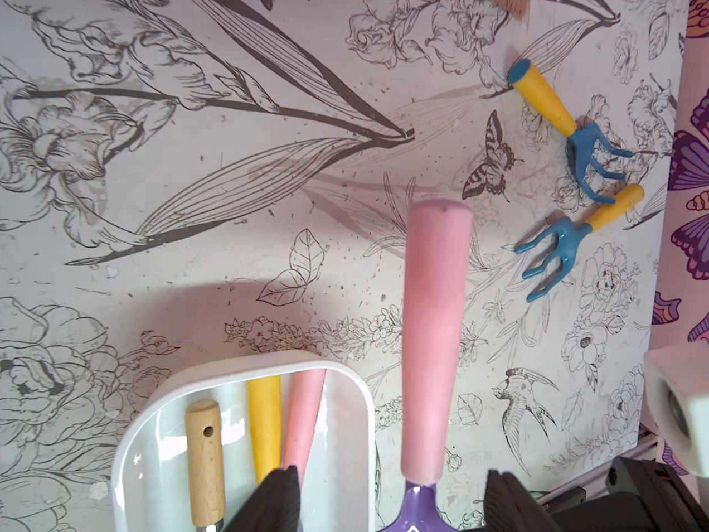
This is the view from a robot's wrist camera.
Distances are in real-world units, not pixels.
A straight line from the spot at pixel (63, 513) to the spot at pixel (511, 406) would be 41.6 cm long.
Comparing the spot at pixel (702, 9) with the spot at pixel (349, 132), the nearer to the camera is the spot at pixel (349, 132).
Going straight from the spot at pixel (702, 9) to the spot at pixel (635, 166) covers 25.2 cm.
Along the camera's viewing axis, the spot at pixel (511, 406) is 43.0 cm out.
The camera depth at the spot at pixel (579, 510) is 14.5 cm.
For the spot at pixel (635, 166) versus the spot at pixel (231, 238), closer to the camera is the spot at pixel (231, 238).
